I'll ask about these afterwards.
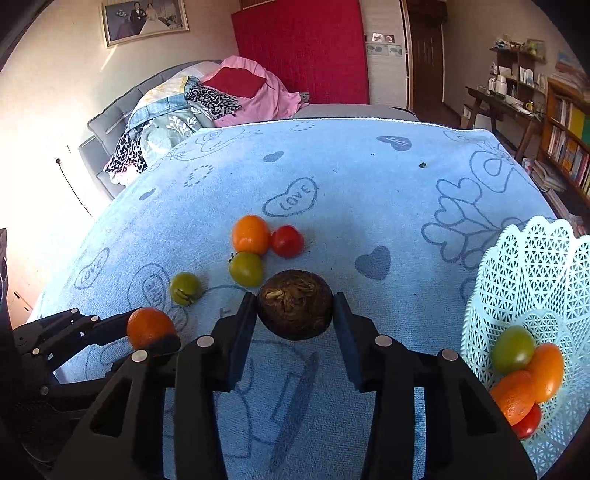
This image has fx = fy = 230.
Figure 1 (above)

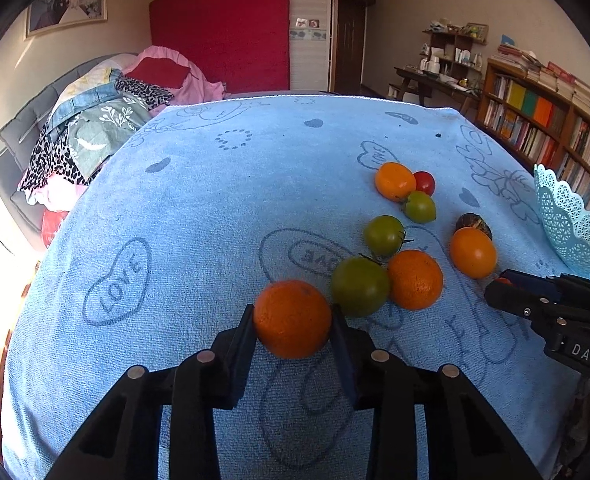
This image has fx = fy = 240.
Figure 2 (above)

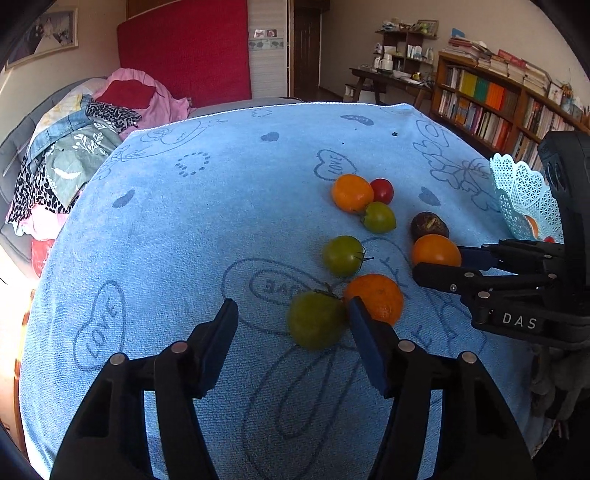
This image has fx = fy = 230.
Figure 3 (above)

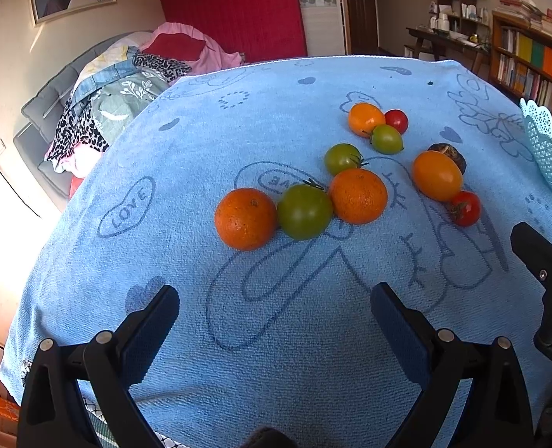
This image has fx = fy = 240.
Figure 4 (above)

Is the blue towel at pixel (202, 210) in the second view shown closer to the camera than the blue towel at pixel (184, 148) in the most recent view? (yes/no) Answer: yes
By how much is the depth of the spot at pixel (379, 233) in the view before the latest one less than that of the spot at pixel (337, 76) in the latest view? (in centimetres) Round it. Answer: 16 cm
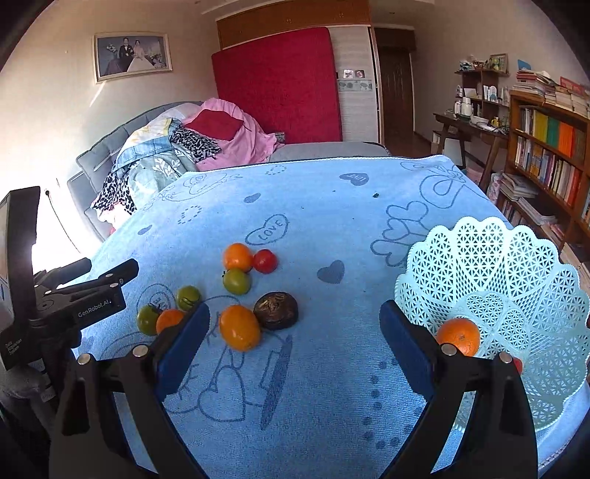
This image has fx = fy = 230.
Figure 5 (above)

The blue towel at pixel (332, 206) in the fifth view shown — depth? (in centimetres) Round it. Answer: 37 cm
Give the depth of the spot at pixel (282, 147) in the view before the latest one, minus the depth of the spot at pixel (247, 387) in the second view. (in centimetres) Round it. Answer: 12 cm
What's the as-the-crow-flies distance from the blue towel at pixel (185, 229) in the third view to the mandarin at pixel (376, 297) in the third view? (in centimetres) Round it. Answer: 17 cm
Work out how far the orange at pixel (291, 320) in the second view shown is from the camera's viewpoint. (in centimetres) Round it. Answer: 10 cm
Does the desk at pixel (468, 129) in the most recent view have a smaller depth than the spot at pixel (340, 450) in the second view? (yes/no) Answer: no
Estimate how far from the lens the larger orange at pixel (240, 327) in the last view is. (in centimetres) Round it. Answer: 18 cm
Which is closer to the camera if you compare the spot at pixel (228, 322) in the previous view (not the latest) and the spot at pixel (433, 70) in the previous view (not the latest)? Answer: the spot at pixel (228, 322) in the previous view (not the latest)
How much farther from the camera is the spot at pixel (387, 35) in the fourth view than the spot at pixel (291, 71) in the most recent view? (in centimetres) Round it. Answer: 79 cm
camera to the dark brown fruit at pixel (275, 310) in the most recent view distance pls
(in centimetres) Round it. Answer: 20 cm
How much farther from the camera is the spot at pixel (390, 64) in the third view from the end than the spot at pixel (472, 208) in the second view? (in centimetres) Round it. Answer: 138 cm
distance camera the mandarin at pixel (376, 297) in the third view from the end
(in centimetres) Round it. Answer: 12 cm
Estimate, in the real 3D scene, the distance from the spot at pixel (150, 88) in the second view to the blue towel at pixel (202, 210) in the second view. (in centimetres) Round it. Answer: 133 cm
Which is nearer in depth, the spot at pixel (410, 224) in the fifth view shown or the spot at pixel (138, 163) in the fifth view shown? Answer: the spot at pixel (410, 224) in the fifth view shown
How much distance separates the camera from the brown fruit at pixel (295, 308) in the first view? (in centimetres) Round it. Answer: 11 cm
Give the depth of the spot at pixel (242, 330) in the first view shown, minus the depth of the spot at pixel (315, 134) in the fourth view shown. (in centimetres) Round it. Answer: -14 cm
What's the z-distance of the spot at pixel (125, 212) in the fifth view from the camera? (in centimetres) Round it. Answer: 99 cm
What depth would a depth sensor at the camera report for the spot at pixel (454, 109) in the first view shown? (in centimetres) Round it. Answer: 292 cm
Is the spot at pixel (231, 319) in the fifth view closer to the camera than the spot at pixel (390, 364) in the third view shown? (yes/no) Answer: no
